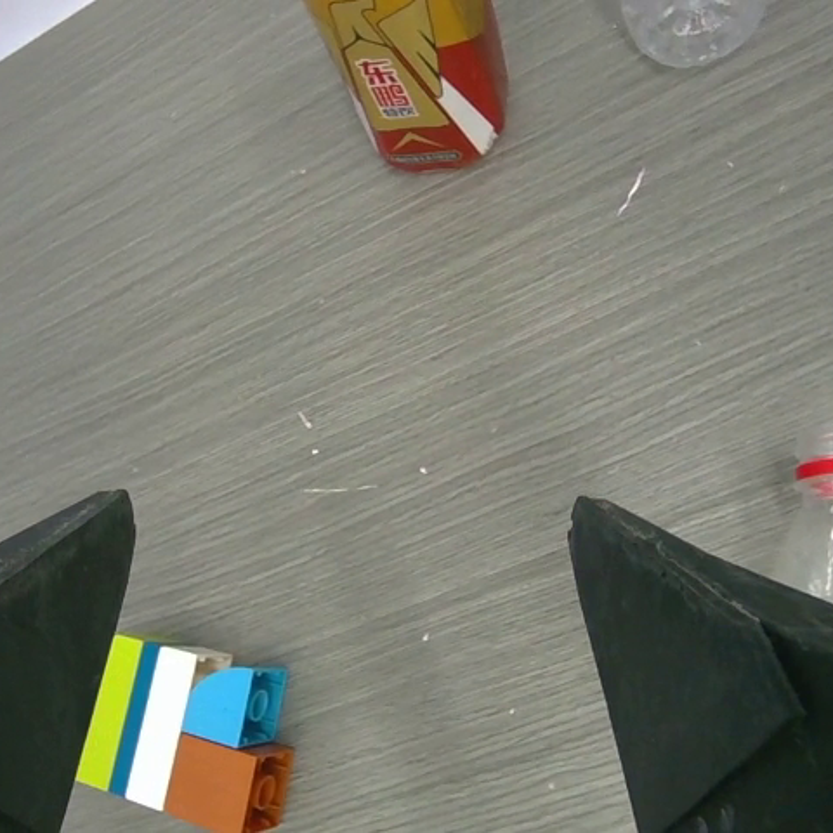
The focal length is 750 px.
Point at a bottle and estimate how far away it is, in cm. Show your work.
Position in the image: (686, 33)
Edge pixels: (630, 33), (752, 33)
Size in the image = 752 − 630 = 122 px
Actual size ≈ 5.4 cm
Distance = focal length × actual size / size in the image = 750 × 5.4 / 122 = 33.2 cm
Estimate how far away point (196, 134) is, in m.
0.45
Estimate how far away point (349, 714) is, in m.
0.32
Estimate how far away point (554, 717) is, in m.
0.29
